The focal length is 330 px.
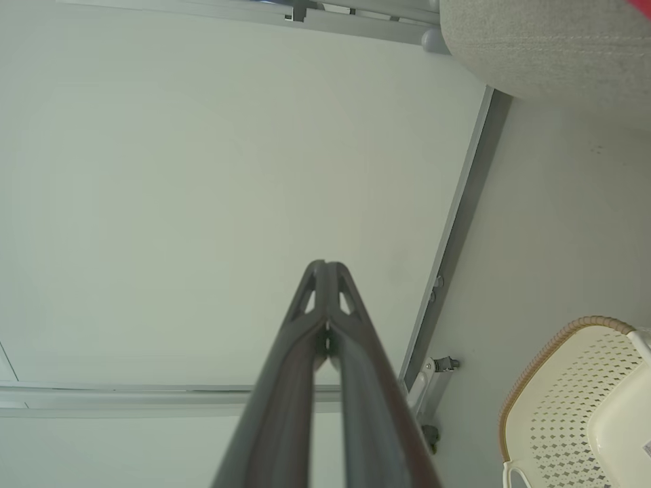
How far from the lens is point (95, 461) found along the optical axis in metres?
0.74

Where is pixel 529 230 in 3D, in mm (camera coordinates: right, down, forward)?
(400, -27, 657)

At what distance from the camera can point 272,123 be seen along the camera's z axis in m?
0.68

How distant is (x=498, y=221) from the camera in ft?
2.46

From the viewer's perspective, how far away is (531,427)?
485 millimetres

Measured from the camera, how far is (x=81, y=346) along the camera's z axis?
887 mm

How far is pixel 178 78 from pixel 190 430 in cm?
82.8

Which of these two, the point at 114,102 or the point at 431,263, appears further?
the point at 431,263

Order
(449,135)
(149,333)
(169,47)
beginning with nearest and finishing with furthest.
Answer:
1. (169,47)
2. (449,135)
3. (149,333)

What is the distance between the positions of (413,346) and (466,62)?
83.5 centimetres

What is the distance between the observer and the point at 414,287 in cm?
90.9

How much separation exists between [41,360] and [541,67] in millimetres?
1255

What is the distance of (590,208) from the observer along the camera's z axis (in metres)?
0.53

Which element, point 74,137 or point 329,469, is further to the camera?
point 329,469

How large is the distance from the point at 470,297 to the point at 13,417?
122.7cm

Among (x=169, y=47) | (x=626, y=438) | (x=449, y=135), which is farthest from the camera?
(x=449, y=135)

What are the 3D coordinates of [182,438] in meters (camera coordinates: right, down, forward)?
(-0.358, 0.488, 0.813)

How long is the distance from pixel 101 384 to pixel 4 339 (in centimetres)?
28.4

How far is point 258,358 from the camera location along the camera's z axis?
96.3 cm

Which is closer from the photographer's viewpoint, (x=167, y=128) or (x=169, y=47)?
(x=169, y=47)

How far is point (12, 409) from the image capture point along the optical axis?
0.83 metres

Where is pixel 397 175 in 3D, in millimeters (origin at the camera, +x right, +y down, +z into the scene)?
(163, -155, 756)

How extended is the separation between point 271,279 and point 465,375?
1.797ft
